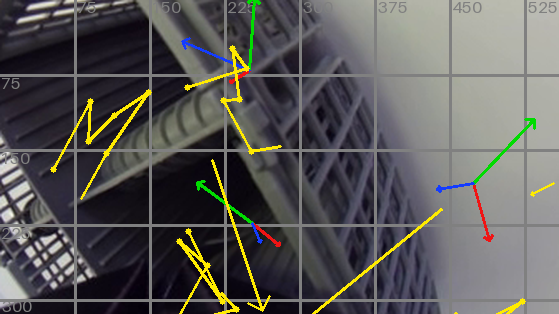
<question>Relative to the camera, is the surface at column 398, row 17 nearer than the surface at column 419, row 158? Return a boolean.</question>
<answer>true</answer>
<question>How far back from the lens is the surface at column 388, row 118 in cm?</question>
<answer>approximately 18.2 cm</answer>
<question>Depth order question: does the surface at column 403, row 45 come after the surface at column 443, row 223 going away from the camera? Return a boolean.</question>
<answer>false</answer>
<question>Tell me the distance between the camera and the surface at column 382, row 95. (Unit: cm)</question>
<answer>approximately 17.8 cm</answer>
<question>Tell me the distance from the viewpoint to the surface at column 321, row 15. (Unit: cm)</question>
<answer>approximately 17.0 cm</answer>
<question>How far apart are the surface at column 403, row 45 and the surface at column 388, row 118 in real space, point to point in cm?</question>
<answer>approximately 3.6 cm</answer>
